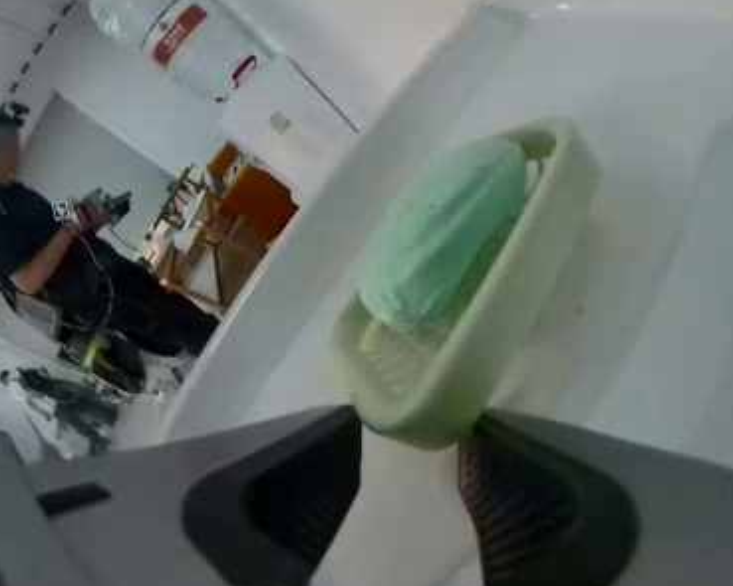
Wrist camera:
[INFO] the point at (424, 149) vs the point at (352, 52) closest: point at (424, 149)
[INFO] Distance (the point at (424, 525), the point at (189, 138)) (centimetres): 366.5
[INFO] camera proximity the point at (650, 221) vs the point at (408, 12): point at (650, 221)
